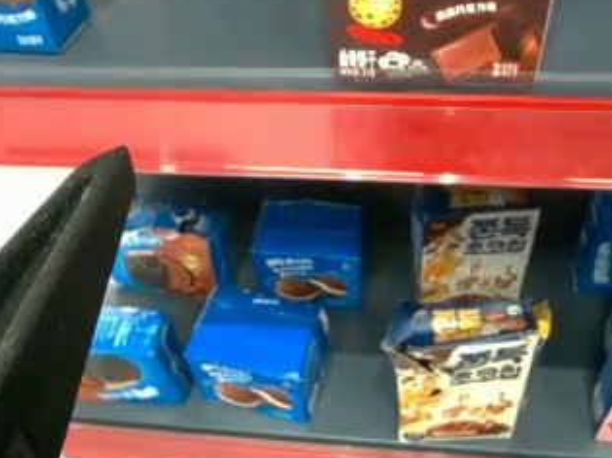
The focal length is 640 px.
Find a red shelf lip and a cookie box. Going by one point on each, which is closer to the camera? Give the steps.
Red shelf lip: at (372, 136), depth ≈ 28.5 cm
Cookie box: at (259, 352), depth ≈ 54.0 cm
Depths: 28.5 < 54.0
Answer: red shelf lip
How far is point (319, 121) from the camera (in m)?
0.28
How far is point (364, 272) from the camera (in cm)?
68.1
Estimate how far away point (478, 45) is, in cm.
26.2
